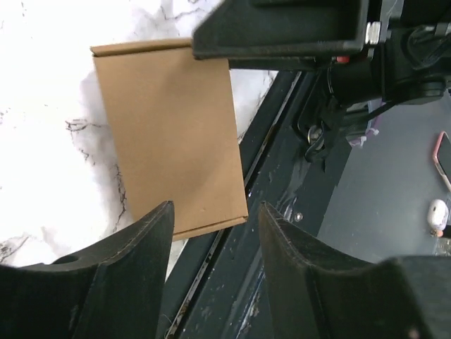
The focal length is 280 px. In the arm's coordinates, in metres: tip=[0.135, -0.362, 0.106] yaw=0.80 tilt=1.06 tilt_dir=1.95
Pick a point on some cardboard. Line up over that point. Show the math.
Cardboard: pixel (168, 102)
Spot straight below the gripper: (154, 200)
Gap right in the image ≈ -0.012 m (as if seen from straight overhead; perspective puts the point's pixel right of the landing spot)
Gap up in the image ≈ 0.065 m
Image right, in the arm's axes = (cos(yaw), sin(yaw)) = (cos(0.80), sin(0.80)) = (0.697, 0.717)
Image up, in the arm's axes = (-sin(yaw), cos(yaw)) = (-0.717, 0.697)
Move = gap right · image right + gap up · image up = -0.012 · (0.697, 0.717) + 0.065 · (-0.717, 0.697) = (-0.055, 0.037) m
Goal = tip + move = (0.135, -0.362) + (-0.055, 0.037) = (0.080, -0.325) m
Distance to move = √((-0.055)² + 0.037²) = 0.066 m
Lined up before the move (within 0.02 m)? 0.066 ≥ 0.02, so no
